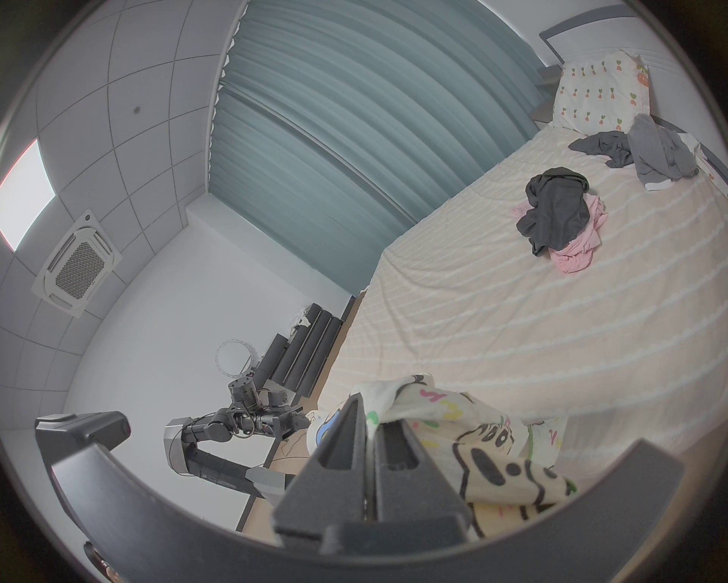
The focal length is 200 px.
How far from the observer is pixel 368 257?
7.761 feet

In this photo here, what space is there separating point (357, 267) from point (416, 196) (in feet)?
4.007

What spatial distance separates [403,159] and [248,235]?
2.302 meters

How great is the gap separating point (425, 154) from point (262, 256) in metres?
2.356

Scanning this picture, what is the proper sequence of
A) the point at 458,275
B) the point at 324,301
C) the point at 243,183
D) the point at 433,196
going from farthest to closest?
1. the point at 324,301
2. the point at 243,183
3. the point at 433,196
4. the point at 458,275

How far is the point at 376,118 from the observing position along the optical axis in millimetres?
1199

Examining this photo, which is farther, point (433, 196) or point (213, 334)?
point (213, 334)

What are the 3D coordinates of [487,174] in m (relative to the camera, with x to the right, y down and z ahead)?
(0.773, -0.728, 0.985)

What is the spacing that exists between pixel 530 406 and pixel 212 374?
298.0 cm

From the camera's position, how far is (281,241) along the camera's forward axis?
105.42 inches

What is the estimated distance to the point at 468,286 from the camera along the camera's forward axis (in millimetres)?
657

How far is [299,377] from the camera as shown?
226.9 cm

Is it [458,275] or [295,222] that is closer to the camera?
[458,275]

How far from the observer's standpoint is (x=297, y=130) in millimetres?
1412

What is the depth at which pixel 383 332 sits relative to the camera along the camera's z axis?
3.160 ft

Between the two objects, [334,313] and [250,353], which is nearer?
[250,353]

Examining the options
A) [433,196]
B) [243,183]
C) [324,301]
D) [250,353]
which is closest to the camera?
[433,196]

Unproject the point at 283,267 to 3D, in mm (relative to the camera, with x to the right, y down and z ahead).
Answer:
(-1144, -348, 2677)

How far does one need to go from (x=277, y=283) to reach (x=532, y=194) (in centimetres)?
284.0

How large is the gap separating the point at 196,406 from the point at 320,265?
2.574m

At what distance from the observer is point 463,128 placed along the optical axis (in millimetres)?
1054

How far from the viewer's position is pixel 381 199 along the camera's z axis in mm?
1723

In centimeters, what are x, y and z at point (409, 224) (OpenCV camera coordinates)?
(44.8, -65.3, 182.4)
